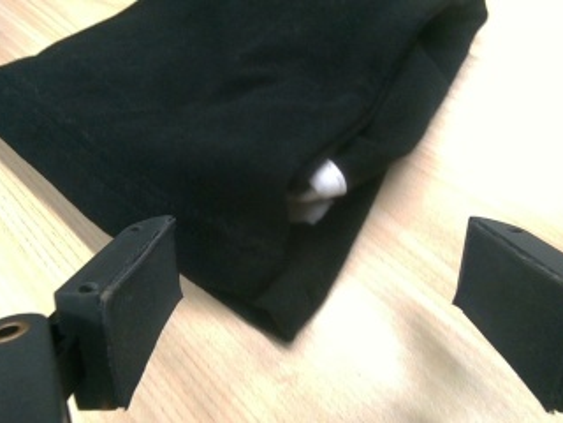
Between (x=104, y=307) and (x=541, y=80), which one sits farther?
(x=541, y=80)

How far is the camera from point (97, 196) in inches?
5.15

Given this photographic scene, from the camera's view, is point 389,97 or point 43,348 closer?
point 43,348

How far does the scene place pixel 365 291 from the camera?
12.6 centimetres

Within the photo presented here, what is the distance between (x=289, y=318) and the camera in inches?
4.59

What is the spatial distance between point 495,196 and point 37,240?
0.572ft

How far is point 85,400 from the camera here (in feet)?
0.21

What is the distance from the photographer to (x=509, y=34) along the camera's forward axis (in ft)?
0.66

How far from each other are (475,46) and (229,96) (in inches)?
5.35

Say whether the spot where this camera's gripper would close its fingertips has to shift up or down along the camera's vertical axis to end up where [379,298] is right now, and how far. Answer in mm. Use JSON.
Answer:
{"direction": "down", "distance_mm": 22}

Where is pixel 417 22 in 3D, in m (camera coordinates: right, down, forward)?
(0.053, -0.074, 0.149)

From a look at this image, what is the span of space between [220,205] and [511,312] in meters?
0.08

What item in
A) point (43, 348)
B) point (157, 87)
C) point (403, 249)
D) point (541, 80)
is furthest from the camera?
point (541, 80)

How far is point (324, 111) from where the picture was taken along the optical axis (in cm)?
13.2

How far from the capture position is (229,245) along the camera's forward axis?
0.12 meters

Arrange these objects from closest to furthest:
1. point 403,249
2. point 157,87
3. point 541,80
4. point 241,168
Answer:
point 241,168 → point 403,249 → point 157,87 → point 541,80

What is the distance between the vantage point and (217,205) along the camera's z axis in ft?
0.38

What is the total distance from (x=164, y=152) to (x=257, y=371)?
7.3cm

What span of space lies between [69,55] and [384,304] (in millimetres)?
166

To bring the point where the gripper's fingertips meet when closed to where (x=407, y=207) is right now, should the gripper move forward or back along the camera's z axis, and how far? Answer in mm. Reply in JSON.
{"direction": "forward", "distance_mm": 31}

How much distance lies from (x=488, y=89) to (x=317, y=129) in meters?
0.11

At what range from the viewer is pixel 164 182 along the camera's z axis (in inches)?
4.79

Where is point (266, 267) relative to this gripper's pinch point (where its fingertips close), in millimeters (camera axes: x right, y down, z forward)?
(-14, 10, 3)

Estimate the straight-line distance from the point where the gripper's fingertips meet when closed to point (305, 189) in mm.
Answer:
14

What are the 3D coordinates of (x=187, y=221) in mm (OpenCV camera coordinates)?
(-29, 3, 120)

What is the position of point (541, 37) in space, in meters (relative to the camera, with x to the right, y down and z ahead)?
(0.135, -0.090, 0.197)

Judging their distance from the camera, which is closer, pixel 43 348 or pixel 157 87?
pixel 43 348
